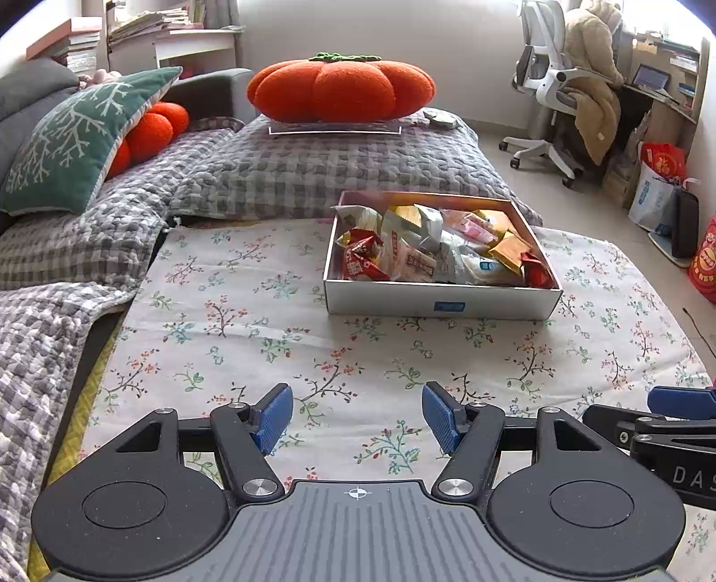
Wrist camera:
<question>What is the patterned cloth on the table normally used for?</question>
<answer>Covering and protecting the table.</answer>
<question>What is the range offset of the orange pumpkin cushion seen at (340, 90) behind the snack box seen at (441, 305)? I need it in cm. Digits only.</question>
<answer>12.3</answer>
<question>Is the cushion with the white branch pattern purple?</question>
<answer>No, it's green.</answer>
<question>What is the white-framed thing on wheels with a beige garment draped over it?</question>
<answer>It is an office chair.</answer>
<question>Depth of the grey checked blanket seen at (313, 170) from the viewer? I need it in cm. Digits only.</question>
<answer>45.4</answer>
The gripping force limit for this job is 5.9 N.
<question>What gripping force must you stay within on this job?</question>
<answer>5.9 N.</answer>
